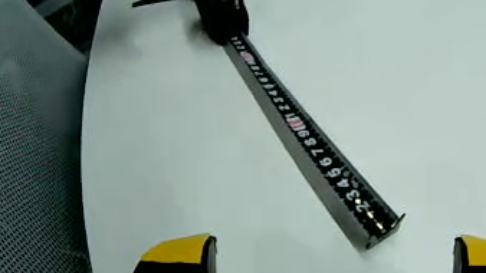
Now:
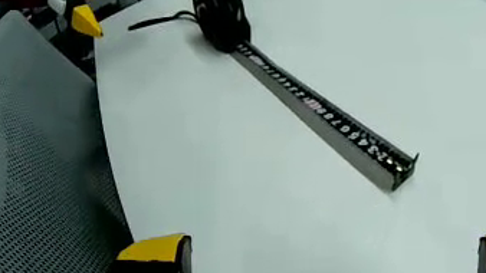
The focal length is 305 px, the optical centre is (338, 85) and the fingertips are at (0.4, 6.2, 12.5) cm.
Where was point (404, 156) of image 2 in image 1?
[389, 211]
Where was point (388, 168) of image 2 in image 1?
[367, 222]
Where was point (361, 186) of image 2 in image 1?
[333, 230]
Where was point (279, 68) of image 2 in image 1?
[270, 70]
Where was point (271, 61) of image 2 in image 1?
[262, 60]
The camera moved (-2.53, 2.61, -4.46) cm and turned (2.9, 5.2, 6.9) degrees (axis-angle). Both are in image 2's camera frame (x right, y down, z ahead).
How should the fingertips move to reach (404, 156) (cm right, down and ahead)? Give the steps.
Same point in image 1: (389, 211)
Lens distortion: significant, but it mostly cancels in the depth
Corrected for the turn = (389, 211) rotated by (-2.9, -5.2, -6.9) degrees = (378, 222)
Parallax in y = 222 - 156 = 66 px
Pixels from centre = 222 - 85 = 137 px
Depth = (focal length * move down - pixels from centre * move ahead) / parallax = (305 * 2.61 - 137 * (-4.46)) / 66 = (796.05 - (-611.02)) / 66 = 1407.07 / 66 = 21.3 cm
Right of the camera ≈ 4.8 cm
Down from the camera ≈ 5.1 cm
Offset = (right, down, depth) - fingertips = (4.8, 5.1, 21.3) - (0.4, 6.2, 12.5) = (4.4, -1.1, 8.8) cm
Between the fingers? no
